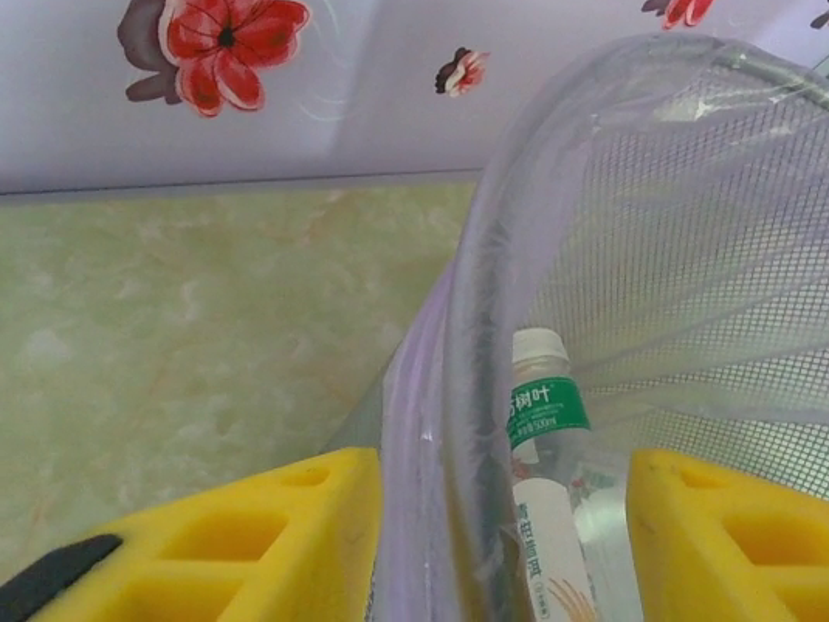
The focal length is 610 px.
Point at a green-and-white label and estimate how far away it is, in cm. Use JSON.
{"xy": [546, 405], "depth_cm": 30.5}
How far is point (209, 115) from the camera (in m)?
0.357
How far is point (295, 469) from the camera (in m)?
0.081
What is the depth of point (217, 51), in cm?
32.1
